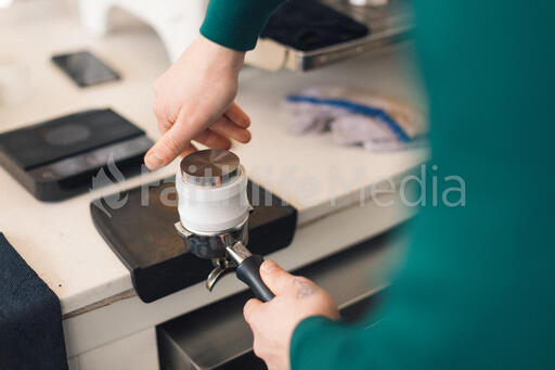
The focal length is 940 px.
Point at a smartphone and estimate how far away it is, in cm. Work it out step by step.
Pixel: (85, 68)
Opposite edges: (52, 58), (119, 78)
Size in pixels = √((119 - 52)² + (78 - 58)²) = 70 px
True size ≈ 10.5 cm
Depth = focal length · true size / size in pixels = 940 · 10.5 / 70 = 141.0 cm
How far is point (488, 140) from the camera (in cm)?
67.9
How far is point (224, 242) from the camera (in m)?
0.918
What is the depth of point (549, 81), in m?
0.662
